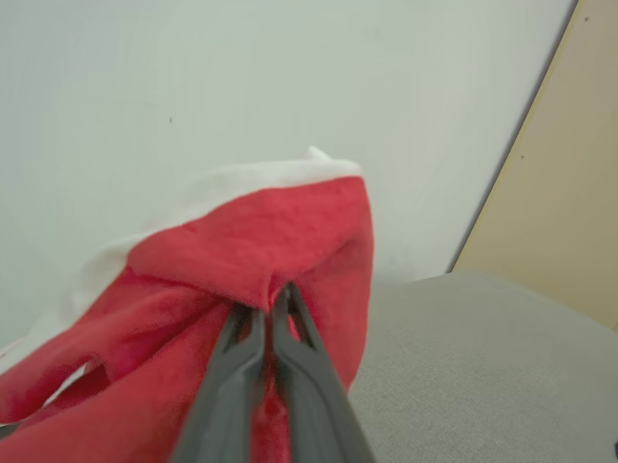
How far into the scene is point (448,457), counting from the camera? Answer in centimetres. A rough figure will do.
46 cm
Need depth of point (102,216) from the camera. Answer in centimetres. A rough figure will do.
58 cm
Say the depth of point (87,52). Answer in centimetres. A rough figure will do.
49 cm
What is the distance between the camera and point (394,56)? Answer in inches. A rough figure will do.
37 in
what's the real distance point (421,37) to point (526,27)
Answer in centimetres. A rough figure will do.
56 cm
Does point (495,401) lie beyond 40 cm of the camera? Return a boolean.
true
